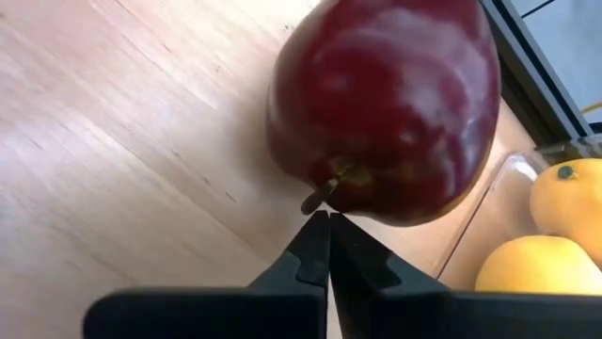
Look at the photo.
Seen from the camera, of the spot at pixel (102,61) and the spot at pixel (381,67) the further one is the spot at pixel (102,61).
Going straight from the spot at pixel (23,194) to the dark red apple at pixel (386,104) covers eleven centimetres.
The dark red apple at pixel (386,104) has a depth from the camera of eight centimetres.
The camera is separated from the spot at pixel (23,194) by nine centimetres.
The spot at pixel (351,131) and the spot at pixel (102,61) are nine centimetres apart.
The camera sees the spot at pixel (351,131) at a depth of eight centimetres.
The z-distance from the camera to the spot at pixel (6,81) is nine centimetres.
